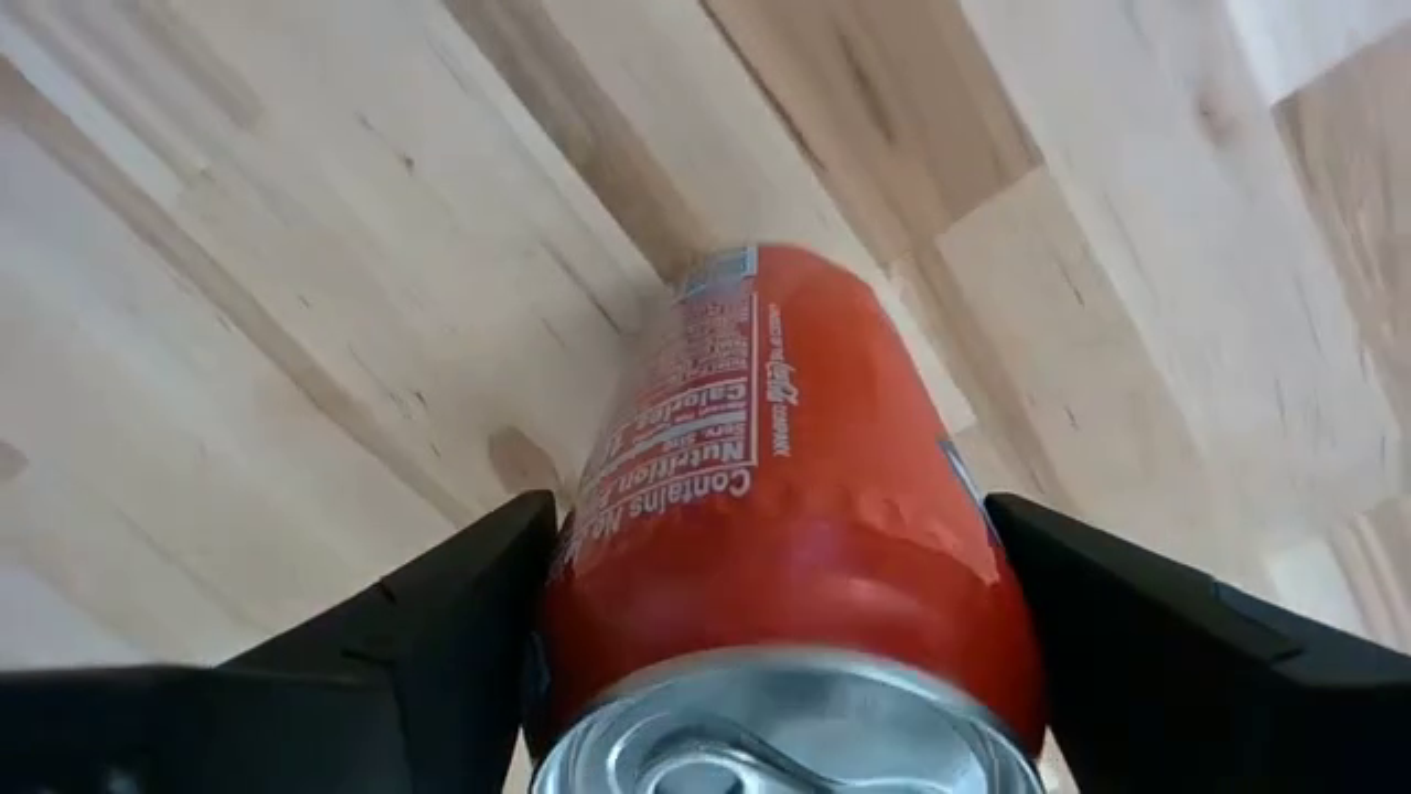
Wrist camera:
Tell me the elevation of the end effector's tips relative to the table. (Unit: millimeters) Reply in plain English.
The drop is 79mm.
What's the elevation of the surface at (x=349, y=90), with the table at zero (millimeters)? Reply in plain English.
It's 0mm up.
